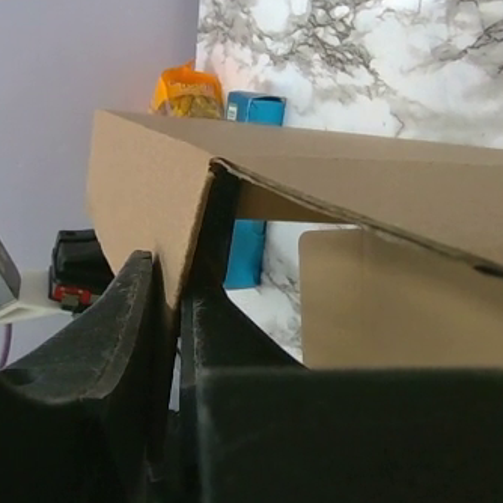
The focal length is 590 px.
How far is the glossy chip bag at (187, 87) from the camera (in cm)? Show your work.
True span: about 7.2 cm
Edges: (157, 86), (220, 90)
Span in pixels = sqrt((220 - 157)^2 + (90 - 86)^2) = 63 px
Distance from the camera = focal length * true span / span in pixels = 590 * 7.2 / 63 = 67.4 cm
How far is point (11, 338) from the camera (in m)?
0.768
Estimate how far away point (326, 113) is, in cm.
48.9
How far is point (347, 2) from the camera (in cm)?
46.5
